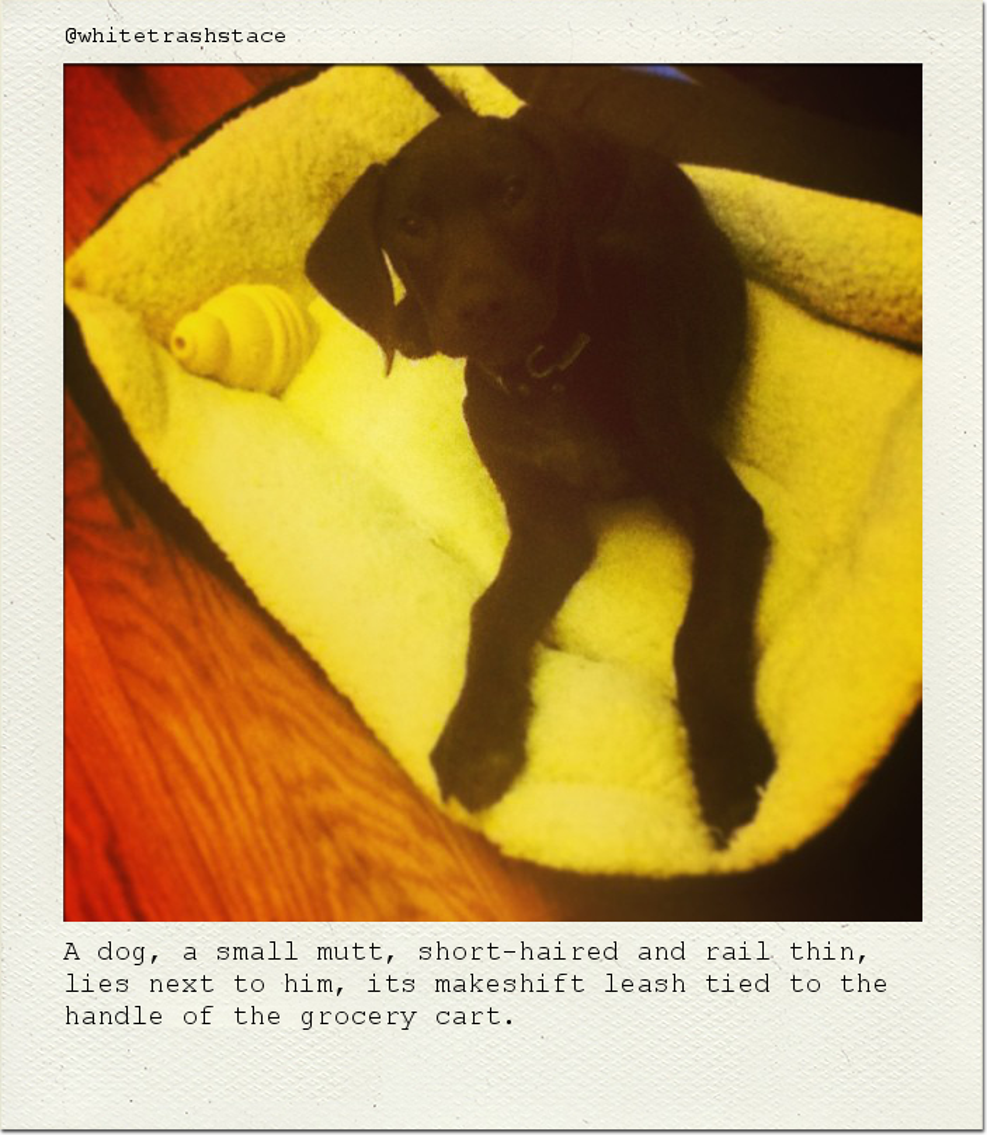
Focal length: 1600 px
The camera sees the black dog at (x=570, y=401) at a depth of 95.8 centimeters.
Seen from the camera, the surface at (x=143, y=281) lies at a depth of 103.0 centimeters.
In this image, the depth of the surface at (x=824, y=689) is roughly 92.3 centimeters.
